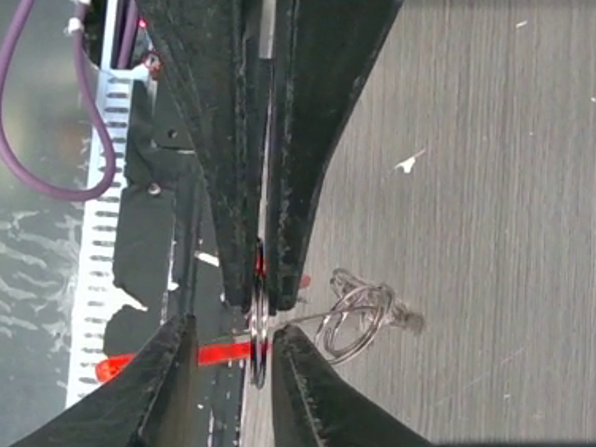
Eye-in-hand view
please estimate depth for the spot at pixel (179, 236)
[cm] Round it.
about 48 cm

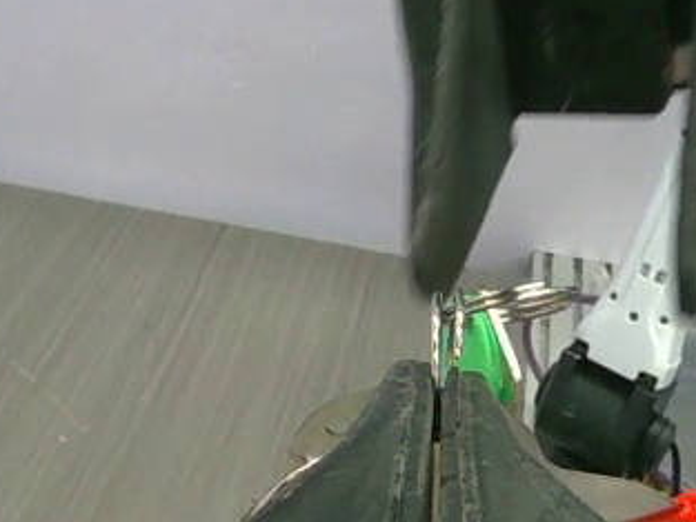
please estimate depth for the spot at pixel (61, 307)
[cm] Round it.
about 83 cm

